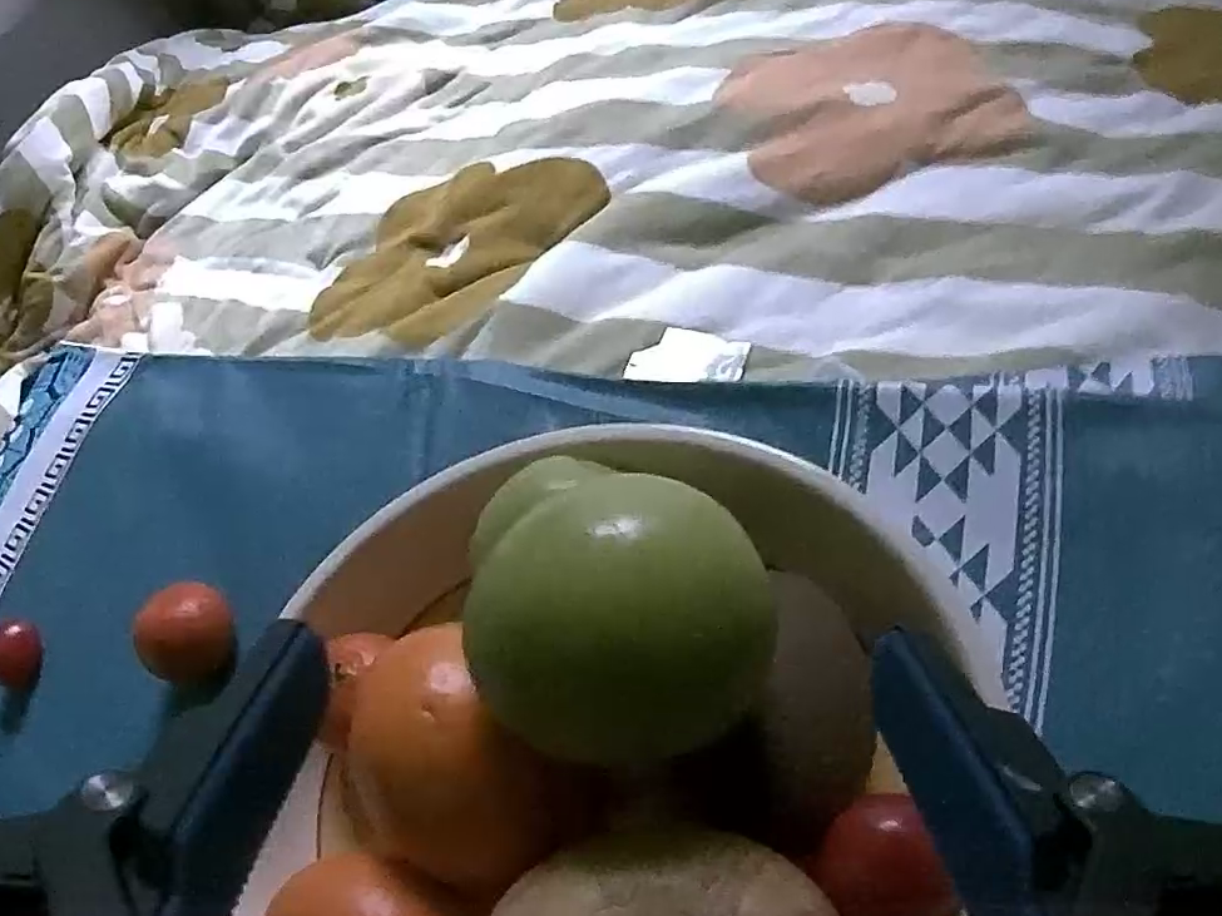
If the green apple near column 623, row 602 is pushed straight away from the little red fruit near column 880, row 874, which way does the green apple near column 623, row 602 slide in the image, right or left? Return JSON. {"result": "left"}
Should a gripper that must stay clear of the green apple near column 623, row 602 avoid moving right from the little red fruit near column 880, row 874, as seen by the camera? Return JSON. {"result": "no"}
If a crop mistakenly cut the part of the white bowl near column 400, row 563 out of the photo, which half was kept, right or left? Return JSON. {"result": "right"}
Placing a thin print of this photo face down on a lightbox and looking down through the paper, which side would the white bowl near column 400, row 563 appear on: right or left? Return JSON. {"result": "right"}
